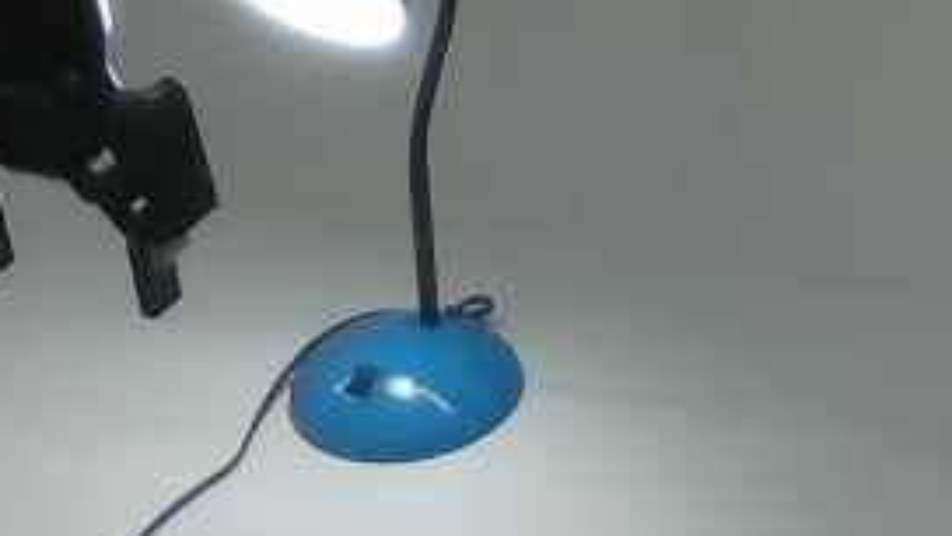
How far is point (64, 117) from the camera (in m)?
0.839
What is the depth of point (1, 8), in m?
0.800
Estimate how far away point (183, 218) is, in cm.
84.1
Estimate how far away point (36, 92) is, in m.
0.840
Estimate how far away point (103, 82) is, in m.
0.840
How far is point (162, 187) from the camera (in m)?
0.831
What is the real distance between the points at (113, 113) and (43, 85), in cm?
3.0
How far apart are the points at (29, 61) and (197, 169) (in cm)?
8.0
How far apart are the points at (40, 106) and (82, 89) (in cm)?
2.4
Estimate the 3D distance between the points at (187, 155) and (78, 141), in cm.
4.4
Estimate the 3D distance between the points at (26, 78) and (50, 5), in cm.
3.0
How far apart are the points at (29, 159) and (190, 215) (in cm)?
7.3
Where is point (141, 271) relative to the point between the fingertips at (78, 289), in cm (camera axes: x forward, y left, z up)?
-4.4, -3.2, 0.6
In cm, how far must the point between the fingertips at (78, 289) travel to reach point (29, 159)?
7.1
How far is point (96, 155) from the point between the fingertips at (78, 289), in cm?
7.5
